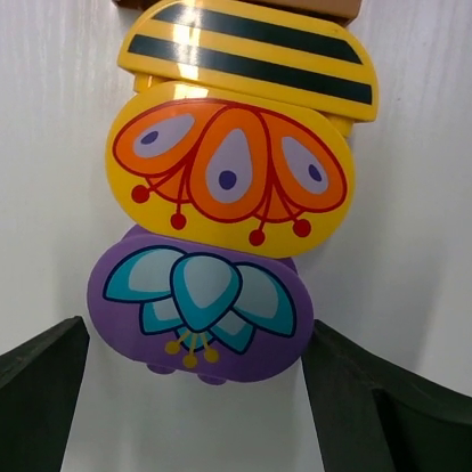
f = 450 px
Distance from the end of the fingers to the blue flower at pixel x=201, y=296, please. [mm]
About 31 millimeters straight-line.

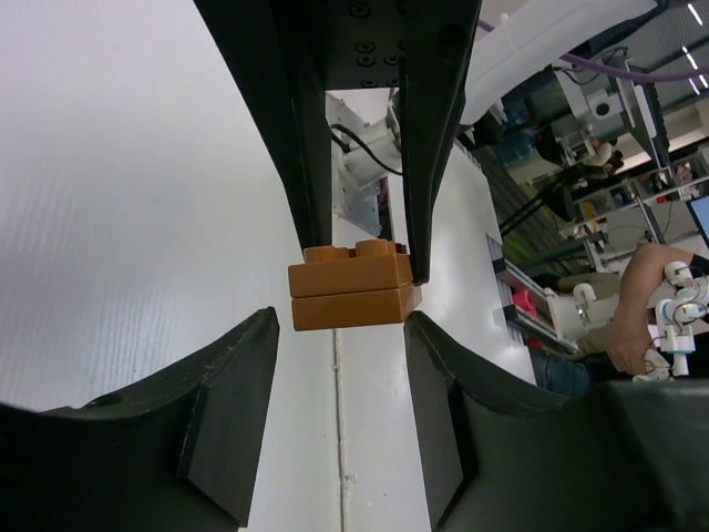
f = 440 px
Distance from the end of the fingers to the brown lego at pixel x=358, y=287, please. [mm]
About 30 millimeters straight-line.

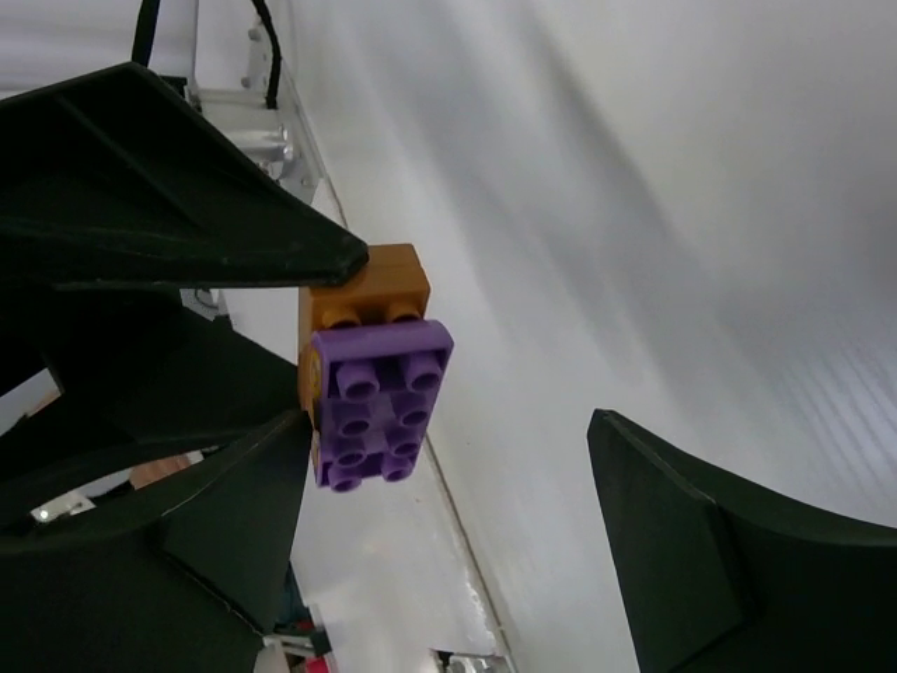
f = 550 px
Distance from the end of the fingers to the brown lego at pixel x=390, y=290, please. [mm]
About 39 millimeters straight-line.

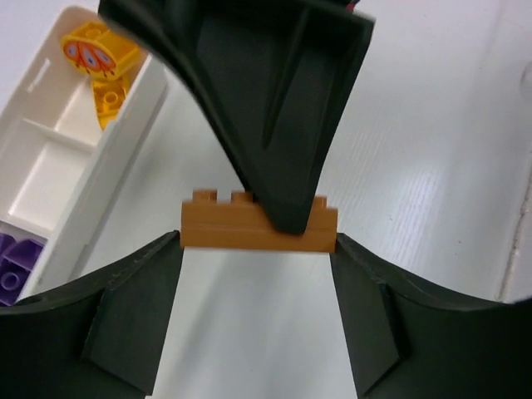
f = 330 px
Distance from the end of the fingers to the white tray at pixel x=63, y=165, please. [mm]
About 266 millimeters straight-line.

